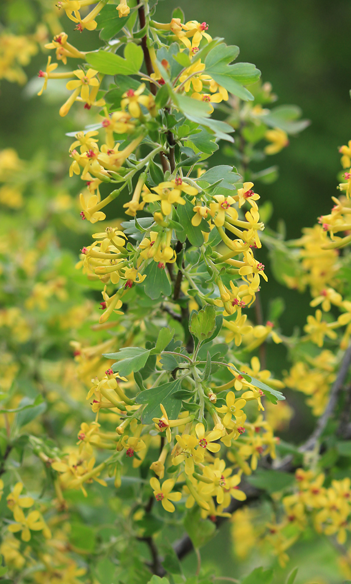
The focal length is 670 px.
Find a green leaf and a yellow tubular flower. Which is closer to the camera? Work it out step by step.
Green leaf: at (231, 71), depth ~ 26.8 cm
Yellow tubular flower: at (26, 523), depth ~ 33.1 cm
Compare the depths: 26.8 < 33.1
Closer to the camera: green leaf
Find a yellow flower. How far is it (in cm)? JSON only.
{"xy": [169, 194], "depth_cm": 25.5}
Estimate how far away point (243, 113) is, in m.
0.460
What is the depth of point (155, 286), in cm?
28.0
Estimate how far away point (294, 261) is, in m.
0.451
